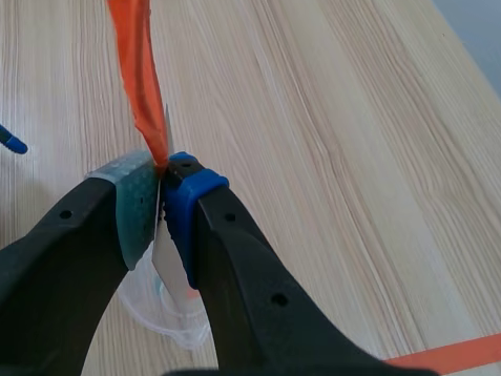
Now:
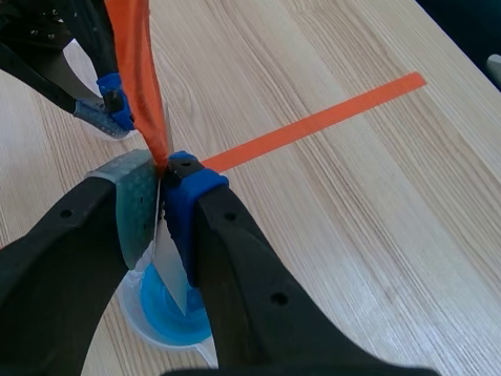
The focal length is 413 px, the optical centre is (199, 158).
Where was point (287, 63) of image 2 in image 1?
[402, 263]
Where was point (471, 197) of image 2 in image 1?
out of view
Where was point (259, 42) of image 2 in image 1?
[371, 225]
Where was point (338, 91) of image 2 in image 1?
[466, 321]
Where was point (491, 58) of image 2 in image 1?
out of view
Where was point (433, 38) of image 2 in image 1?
out of view
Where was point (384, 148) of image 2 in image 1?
out of view
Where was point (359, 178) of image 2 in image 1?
out of view
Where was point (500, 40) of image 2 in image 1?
out of view
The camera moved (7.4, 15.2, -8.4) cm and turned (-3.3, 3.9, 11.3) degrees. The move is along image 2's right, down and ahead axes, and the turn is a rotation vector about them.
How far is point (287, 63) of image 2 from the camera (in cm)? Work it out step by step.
In image 1: (402, 263)
Lens distortion: small
Corrected for the turn = (402, 263) rotated by (3.3, -3.9, -11.3) degrees = (380, 198)
Shift in y = 198 - 63 = 135 px
Pixels from centre = 198 - 158 = 40 px
Depth = (focal length * move down - pixels from centre * move ahead) / shift = (413 * 15.2 - 40 * (-8.4)) / 135 = (6277.6 - (-336)) / 135 = 6613.6 / 135 = 49.0 cm
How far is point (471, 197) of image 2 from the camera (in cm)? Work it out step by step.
In image 1: out of view, so can't triangulate
Depth ≈ 40.4 cm
